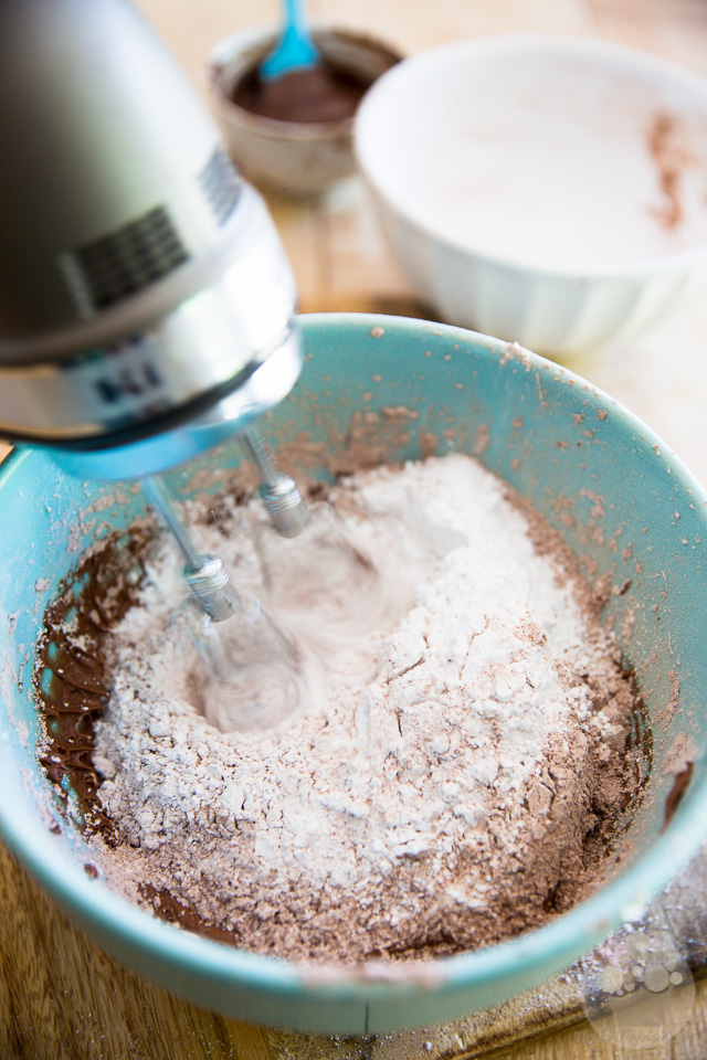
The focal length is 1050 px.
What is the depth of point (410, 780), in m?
0.37
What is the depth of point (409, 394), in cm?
45.3
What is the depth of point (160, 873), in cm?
37.7
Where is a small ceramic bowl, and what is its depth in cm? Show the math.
Position in the image: (289, 139)
Edges: (243, 172), (351, 33)
Apparent span = √((351 - 243)² + (172 - 33)²) = 176 px
Actual span ≈ 10.0 cm
Distance from the camera = focal length · actual span / apparent span = 1050 · 10.0 / 176 = 59.7 cm
